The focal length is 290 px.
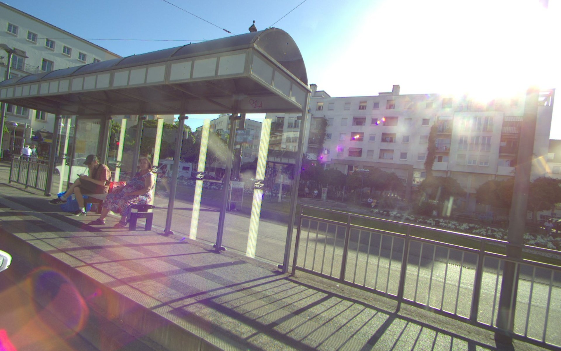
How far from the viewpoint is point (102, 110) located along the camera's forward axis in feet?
22.9

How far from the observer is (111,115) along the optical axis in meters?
6.64

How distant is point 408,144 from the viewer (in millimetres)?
48730

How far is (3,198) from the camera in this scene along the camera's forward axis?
659 centimetres

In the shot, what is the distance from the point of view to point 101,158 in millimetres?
6707

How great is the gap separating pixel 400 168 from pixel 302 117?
49335 mm

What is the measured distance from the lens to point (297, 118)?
161 inches

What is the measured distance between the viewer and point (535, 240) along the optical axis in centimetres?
1487

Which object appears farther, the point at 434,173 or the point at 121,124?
the point at 434,173

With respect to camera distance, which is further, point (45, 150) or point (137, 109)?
point (45, 150)

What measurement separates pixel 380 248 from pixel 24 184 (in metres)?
11.2

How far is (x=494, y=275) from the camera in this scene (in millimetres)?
6869

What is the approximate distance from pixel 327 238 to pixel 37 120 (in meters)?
47.7

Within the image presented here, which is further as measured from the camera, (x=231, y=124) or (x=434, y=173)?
(x=434, y=173)

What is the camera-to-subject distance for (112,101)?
21.7 ft

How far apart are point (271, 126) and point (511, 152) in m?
49.8

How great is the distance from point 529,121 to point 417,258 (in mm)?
5954

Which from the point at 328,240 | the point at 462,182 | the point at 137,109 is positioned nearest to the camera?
the point at 137,109

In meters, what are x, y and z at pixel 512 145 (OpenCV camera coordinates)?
(34.27, -5.35, 42.84)

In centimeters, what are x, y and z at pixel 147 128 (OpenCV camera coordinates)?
(-2003, -790, 4301)

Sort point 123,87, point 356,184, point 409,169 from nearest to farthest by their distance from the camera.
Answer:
point 123,87 → point 356,184 → point 409,169

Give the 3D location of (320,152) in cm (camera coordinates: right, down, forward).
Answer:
(751, -576, 5593)

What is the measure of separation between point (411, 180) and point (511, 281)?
44870 mm
